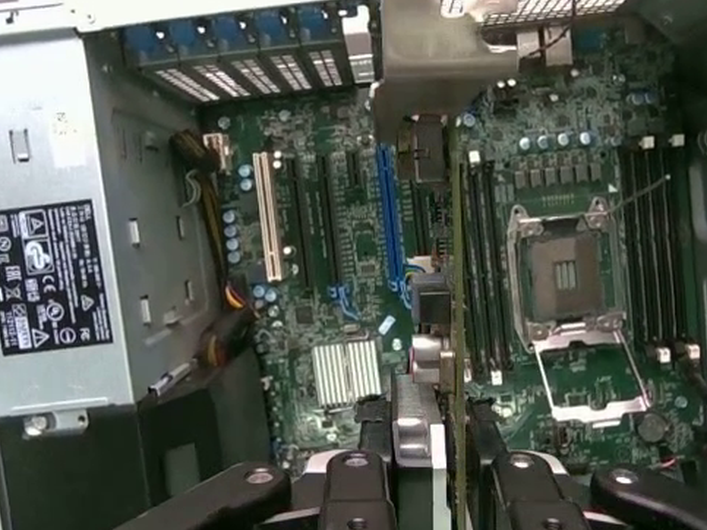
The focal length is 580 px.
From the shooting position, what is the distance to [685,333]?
38.3 cm

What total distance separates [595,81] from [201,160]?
26.3 cm

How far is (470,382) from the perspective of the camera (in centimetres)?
39.7

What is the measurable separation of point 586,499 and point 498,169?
0.309m

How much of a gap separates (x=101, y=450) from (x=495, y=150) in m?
0.289

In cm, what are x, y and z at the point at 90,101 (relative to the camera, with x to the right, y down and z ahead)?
(-11.4, -7.1, 25.4)

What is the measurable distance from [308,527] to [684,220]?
374 mm

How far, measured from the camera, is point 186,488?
11.21 inches

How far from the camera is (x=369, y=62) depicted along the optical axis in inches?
12.96

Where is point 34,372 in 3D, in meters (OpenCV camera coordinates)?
(-0.141, 0.048, 0.265)

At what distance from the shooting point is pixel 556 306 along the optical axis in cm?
38.8

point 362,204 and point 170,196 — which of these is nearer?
point 170,196

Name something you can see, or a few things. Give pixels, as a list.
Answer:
- gpu [431,76]

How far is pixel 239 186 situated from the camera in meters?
0.395

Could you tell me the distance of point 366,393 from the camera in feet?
1.311

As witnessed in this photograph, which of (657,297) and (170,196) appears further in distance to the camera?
(657,297)

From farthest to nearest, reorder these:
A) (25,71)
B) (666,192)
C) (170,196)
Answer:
(666,192), (170,196), (25,71)

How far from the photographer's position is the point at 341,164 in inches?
15.42
